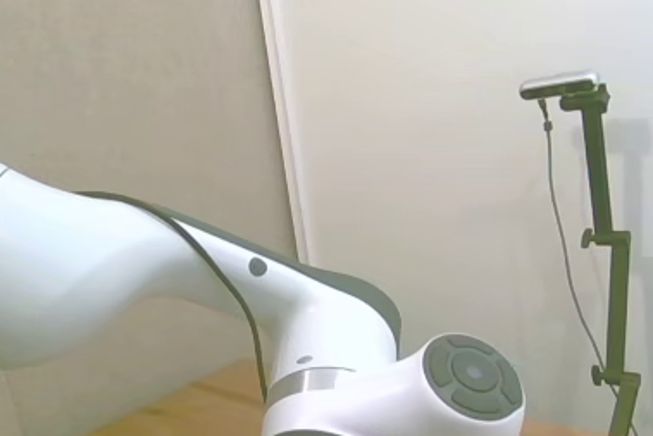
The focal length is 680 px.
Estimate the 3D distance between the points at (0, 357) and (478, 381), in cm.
27.9
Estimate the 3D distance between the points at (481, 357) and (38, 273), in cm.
27.1
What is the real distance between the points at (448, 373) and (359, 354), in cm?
7.6
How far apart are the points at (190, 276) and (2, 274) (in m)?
0.146
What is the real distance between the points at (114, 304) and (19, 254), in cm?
6.4
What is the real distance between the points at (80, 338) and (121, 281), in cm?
4.0
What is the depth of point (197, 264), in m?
0.468
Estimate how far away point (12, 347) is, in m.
0.362
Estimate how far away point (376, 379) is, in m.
0.443
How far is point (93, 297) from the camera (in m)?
0.378
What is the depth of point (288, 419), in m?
0.444
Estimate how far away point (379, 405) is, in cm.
43.3
